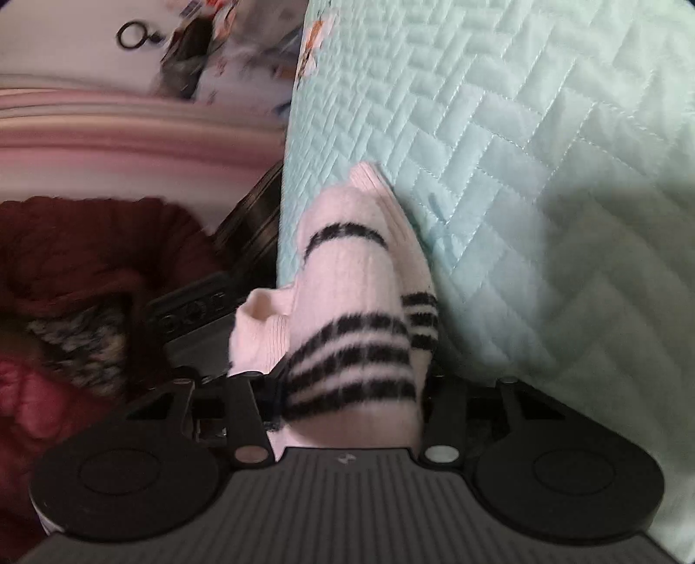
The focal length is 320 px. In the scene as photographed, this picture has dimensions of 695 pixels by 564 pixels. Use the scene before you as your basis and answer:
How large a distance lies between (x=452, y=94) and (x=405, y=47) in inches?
2.74

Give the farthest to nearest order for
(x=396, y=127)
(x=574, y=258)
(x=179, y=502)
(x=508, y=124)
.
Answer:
(x=396, y=127) → (x=508, y=124) → (x=574, y=258) → (x=179, y=502)

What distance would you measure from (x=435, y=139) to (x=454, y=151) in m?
0.015

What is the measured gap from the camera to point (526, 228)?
0.339 feet

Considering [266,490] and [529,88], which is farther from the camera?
[529,88]

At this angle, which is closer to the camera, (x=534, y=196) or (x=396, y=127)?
(x=534, y=196)

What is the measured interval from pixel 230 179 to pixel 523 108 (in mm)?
1220

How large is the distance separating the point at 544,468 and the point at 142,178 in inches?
51.81

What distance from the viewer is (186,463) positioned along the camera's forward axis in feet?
0.167

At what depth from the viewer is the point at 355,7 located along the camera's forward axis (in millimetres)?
230

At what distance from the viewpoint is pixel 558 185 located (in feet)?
0.290

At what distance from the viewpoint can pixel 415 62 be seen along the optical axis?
155 mm

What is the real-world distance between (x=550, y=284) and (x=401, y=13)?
207mm

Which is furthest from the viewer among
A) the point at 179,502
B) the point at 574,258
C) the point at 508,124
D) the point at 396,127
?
the point at 396,127

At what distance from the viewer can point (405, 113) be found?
0.166 metres

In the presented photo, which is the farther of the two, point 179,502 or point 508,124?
point 508,124

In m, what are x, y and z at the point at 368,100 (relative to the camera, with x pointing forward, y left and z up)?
(0.204, -0.013, 0.131)

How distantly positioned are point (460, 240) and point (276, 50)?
1.200 meters

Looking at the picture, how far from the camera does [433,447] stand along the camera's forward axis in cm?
6.0

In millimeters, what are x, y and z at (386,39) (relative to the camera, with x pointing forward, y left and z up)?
(183, -26, 176)

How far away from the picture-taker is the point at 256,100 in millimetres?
1172

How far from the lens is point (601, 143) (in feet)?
0.235

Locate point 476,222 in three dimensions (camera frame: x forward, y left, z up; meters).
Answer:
(0.123, -0.051, 0.025)
